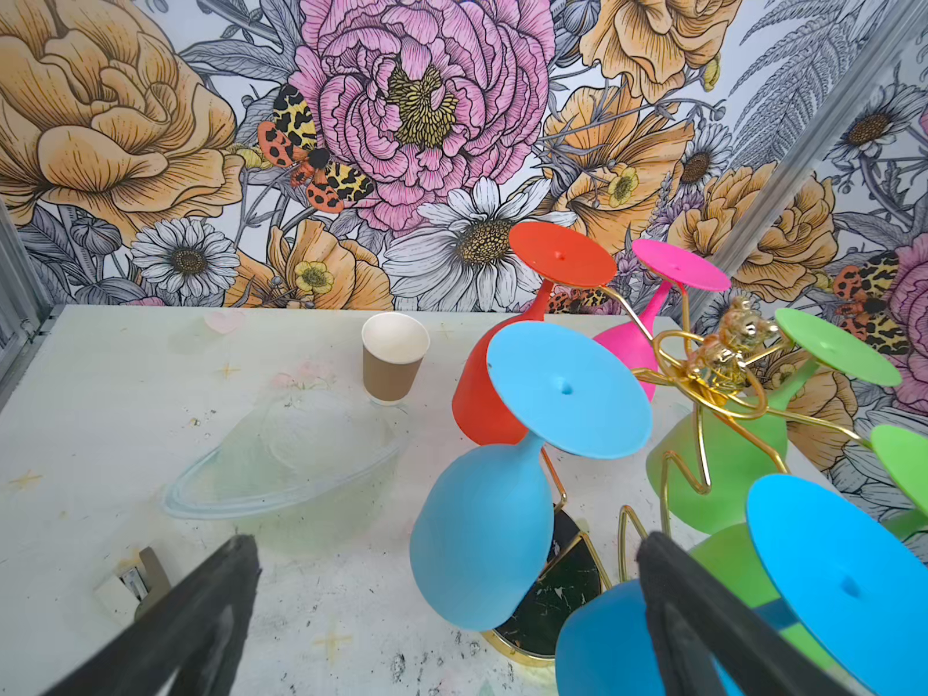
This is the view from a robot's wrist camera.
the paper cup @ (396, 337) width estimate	72mm
